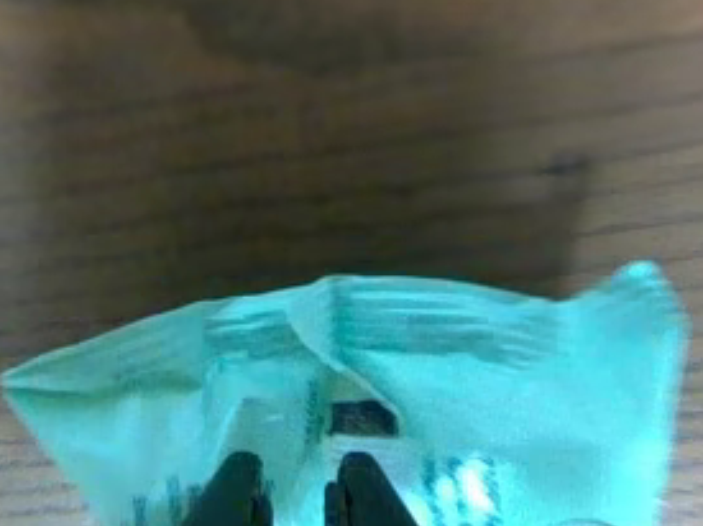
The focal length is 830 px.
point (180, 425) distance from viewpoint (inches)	4.2
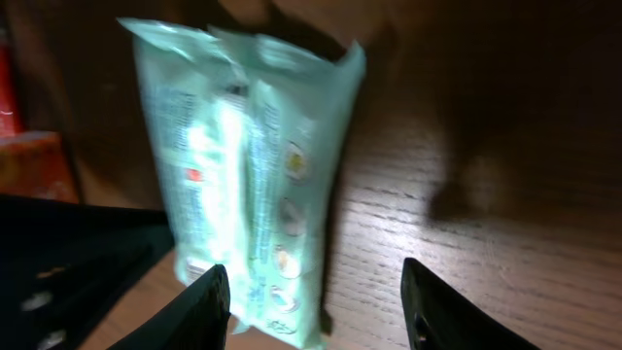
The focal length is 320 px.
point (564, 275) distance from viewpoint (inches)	3.7
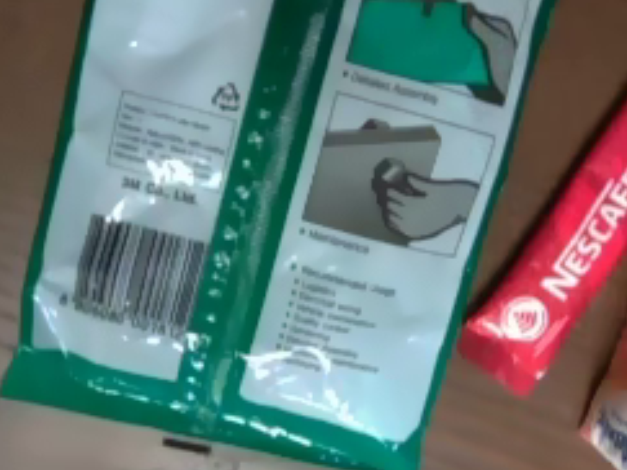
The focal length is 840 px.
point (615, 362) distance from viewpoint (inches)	10.9
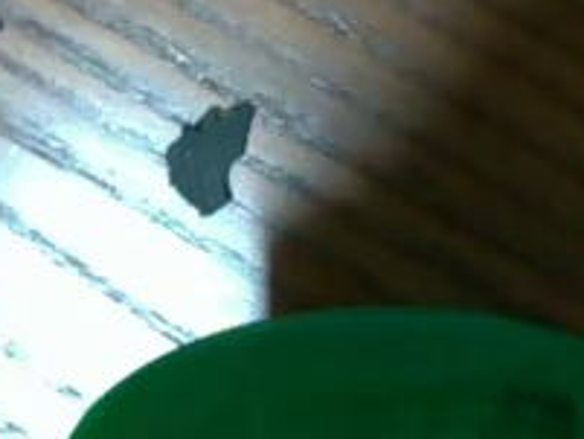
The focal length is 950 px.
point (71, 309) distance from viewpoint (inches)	5.5
